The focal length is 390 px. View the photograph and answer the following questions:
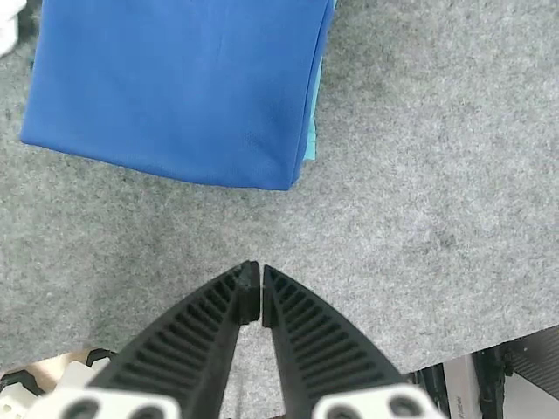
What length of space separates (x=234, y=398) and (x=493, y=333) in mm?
218

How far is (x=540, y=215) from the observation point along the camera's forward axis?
1.059 feet

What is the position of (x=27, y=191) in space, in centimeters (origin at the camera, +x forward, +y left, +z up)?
(23.8, 15.7, 1.1)

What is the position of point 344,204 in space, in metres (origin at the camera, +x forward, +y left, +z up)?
(0.284, -0.041, 0.004)

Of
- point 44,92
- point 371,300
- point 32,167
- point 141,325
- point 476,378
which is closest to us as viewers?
point 44,92

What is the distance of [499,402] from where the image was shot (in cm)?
101.1

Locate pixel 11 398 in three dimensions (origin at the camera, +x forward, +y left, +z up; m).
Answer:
(0.241, 0.171, -0.117)

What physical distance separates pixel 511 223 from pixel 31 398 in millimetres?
367

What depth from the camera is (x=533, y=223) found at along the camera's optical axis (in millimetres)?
323

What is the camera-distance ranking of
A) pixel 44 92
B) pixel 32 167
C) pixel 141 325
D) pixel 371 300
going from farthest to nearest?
pixel 371 300, pixel 141 325, pixel 32 167, pixel 44 92

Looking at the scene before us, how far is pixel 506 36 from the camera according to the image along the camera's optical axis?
29.0cm

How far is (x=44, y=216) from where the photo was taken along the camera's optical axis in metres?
0.24

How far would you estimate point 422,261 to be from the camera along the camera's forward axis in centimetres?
30.6

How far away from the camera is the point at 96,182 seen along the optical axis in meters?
0.25

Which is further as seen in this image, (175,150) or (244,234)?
(244,234)

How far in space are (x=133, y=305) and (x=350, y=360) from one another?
0.696ft

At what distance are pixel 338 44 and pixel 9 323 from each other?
0.913 ft

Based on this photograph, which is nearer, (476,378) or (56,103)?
(56,103)

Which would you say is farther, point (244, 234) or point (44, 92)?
point (244, 234)

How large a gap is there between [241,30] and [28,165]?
0.499 feet

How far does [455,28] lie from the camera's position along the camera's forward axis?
11.01 inches

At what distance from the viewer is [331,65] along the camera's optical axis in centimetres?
26.5

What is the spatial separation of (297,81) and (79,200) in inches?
6.07
